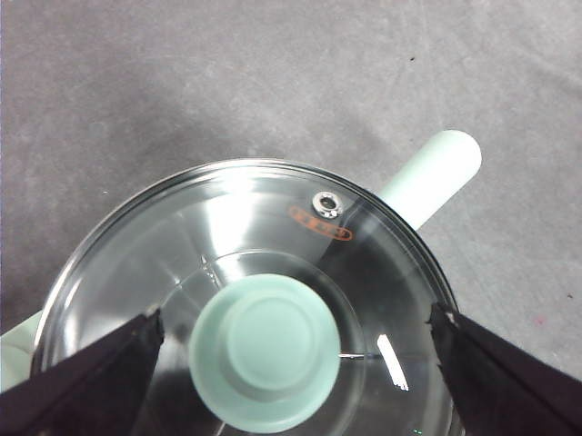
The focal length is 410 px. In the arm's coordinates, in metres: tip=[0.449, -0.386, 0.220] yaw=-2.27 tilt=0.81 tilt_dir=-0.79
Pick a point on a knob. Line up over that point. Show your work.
Knob: pixel (265, 350)
Where the gripper would land: (300, 319)
Error right in the picture ≈ -0.010 m
Error up in the picture ≈ -0.008 m
Picture right, in the arm's axes = (cos(yaw), sin(yaw)) = (cos(-2.27), sin(-2.27)) = (-0.644, -0.765)
Picture up, in the arm's axes = (-sin(yaw), cos(yaw)) = (0.765, -0.644)
Move = error right * picture right + error up * picture up = -0.010 * (-0.644, -0.765) + (-0.008) * (0.765, -0.644) = (0.000, 0.013) m
Target = tip + move = (0.449, -0.386) + (0.000, 0.013) = (0.449, -0.373) m
Distance to move = sqrt(0.000^2 + 0.013^2) = 0.013 m
Lined up before moving (within 0.02 m)? 0.013 < 0.02, so yes
